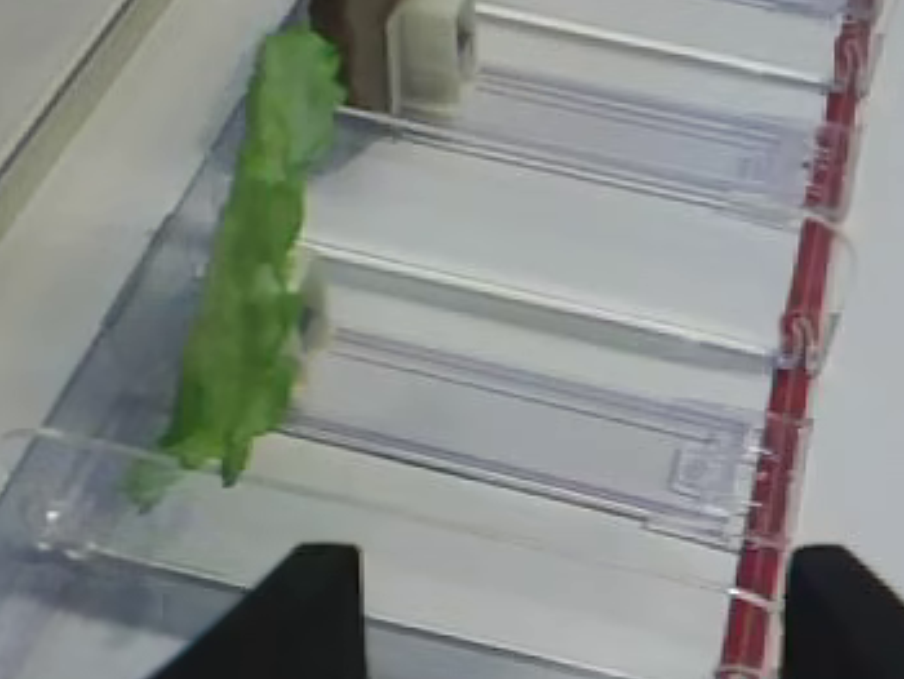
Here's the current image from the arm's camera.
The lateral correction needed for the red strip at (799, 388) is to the right.
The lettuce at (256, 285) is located 144 mm from the end effector's fingertips.
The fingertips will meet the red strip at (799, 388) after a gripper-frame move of 62 mm right, 72 mm down and 219 mm forward.
